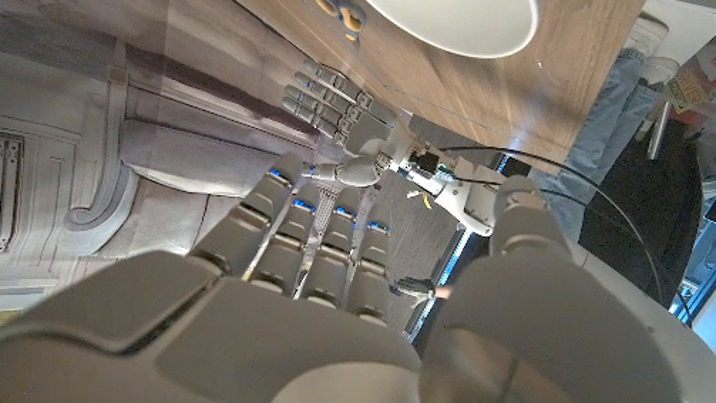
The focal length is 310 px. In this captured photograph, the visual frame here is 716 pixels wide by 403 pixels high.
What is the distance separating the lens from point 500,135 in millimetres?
732

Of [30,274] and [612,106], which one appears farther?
[612,106]

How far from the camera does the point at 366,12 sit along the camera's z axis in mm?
469

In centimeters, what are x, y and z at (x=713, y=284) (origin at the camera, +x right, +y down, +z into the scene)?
(182.0, 39.2, 155.1)

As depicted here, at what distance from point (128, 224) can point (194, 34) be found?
36.9 cm

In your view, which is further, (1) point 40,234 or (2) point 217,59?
(2) point 217,59

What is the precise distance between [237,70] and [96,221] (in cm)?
40.4

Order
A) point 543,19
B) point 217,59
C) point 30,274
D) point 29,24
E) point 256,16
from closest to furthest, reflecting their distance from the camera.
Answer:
point 543,19 → point 29,24 → point 30,274 → point 217,59 → point 256,16

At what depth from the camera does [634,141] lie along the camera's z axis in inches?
65.45

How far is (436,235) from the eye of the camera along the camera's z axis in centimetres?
225.4

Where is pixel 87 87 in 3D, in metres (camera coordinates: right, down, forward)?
(-0.444, -0.171, 0.544)

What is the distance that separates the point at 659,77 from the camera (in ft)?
3.863

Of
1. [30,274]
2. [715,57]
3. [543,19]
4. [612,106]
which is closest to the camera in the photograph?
[543,19]

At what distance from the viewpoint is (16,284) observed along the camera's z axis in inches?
21.59

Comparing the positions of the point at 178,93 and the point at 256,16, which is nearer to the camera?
the point at 178,93

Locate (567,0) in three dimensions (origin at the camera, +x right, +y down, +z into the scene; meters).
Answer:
(0.161, -0.141, 0.249)

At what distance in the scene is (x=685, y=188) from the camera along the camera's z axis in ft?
5.131

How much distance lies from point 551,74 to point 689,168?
73.73 inches

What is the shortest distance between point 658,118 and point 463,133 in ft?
4.529

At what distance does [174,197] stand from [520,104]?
68.2 centimetres

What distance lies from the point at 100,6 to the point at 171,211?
34.5cm

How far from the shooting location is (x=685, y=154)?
1.566 m

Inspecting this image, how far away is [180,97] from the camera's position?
0.647 metres
